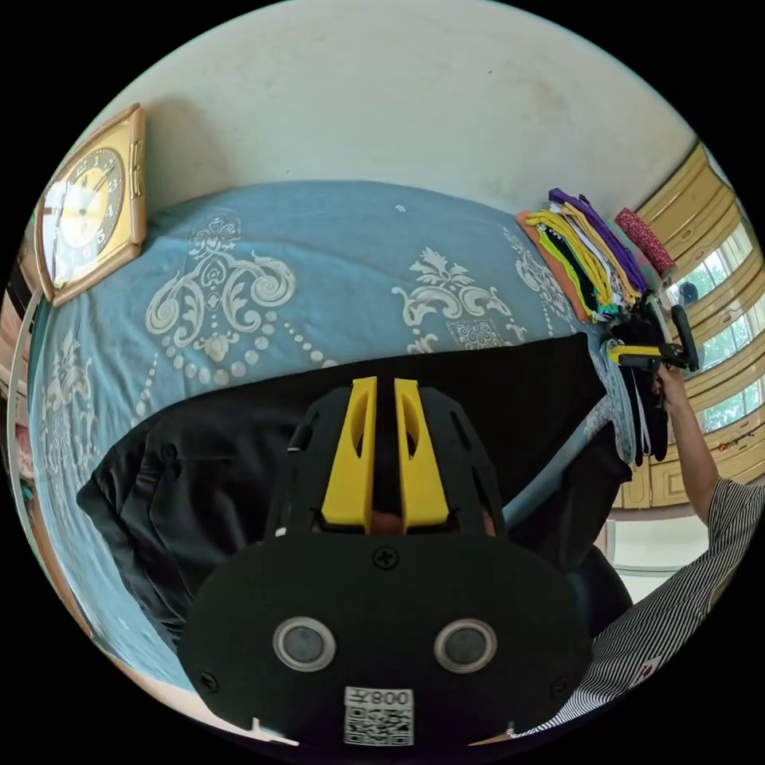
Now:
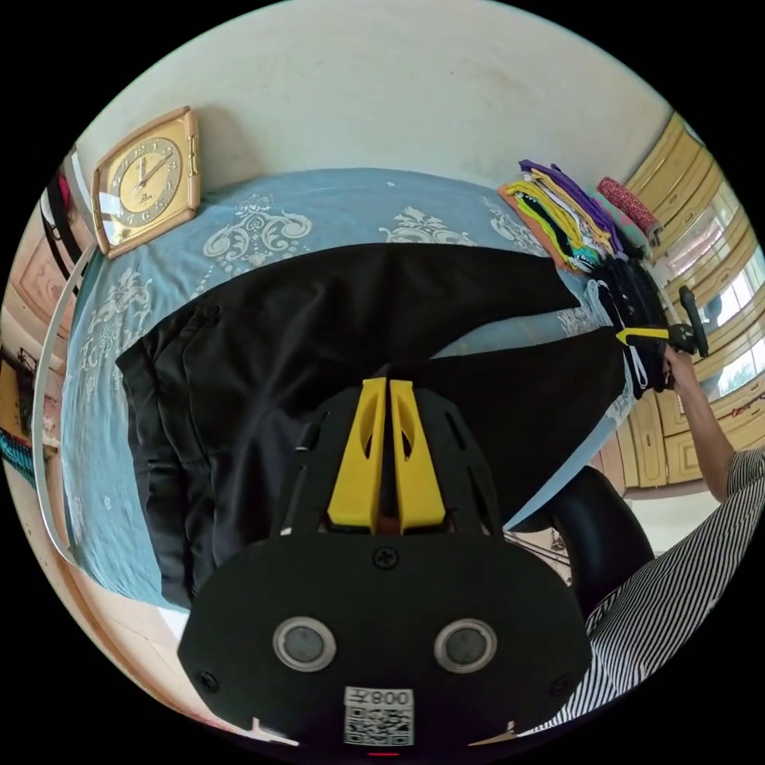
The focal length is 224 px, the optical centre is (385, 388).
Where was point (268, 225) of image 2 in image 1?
[231, 279]
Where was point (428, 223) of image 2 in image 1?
[452, 276]
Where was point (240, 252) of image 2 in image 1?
[192, 330]
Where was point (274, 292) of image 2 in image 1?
[249, 426]
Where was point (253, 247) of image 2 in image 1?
[210, 322]
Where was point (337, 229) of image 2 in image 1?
[333, 290]
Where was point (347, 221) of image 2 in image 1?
[347, 276]
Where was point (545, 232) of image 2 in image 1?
[569, 277]
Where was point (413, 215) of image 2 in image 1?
[434, 263]
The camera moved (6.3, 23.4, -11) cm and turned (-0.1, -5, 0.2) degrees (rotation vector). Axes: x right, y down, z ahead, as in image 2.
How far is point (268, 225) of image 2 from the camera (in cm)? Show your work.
In image 1: (231, 279)
Lens distortion: too large to triangulate
Depth ≈ 44.5 cm
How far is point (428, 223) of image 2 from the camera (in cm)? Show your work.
In image 1: (452, 276)
Lens distortion: too large to triangulate
Depth ≈ 54.9 cm
